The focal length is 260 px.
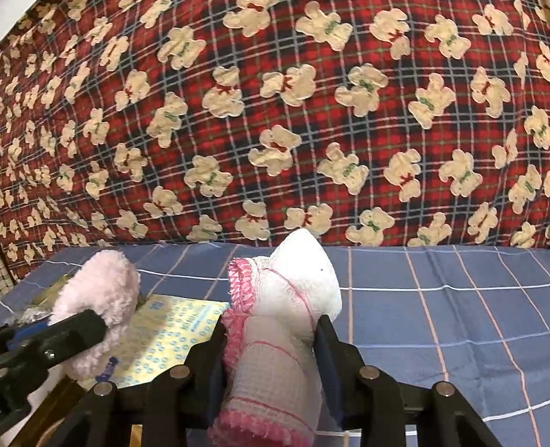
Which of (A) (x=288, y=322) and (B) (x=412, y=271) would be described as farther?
(B) (x=412, y=271)

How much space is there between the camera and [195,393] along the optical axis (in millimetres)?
64

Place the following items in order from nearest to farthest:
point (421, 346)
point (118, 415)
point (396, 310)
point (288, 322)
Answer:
point (118, 415)
point (288, 322)
point (421, 346)
point (396, 310)

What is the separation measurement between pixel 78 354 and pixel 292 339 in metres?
0.110

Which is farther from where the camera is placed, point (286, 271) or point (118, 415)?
point (286, 271)

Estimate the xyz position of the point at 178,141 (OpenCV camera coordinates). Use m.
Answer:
(-0.145, -0.127, 0.363)

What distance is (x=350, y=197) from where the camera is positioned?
1.229 ft

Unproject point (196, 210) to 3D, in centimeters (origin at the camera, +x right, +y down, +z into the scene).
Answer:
(-12.9, -2.3, 41.7)

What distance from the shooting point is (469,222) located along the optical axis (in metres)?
0.337

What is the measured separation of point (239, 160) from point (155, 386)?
1.108 feet

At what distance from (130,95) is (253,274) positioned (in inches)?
15.16

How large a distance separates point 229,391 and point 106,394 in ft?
0.133

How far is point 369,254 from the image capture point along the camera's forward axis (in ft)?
1.203

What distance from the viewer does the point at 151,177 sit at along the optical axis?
40.0 cm

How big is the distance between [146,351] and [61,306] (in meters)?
0.087

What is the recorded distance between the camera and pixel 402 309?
25.5 cm

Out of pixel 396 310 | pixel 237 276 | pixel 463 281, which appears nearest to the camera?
pixel 237 276

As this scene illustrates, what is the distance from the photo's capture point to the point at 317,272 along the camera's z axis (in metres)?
0.113

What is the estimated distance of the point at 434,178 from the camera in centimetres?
33.1

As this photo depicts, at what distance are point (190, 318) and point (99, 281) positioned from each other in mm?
102

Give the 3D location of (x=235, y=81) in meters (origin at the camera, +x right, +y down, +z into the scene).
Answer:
(-0.053, -0.195, 0.315)

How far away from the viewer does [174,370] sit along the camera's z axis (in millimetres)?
71
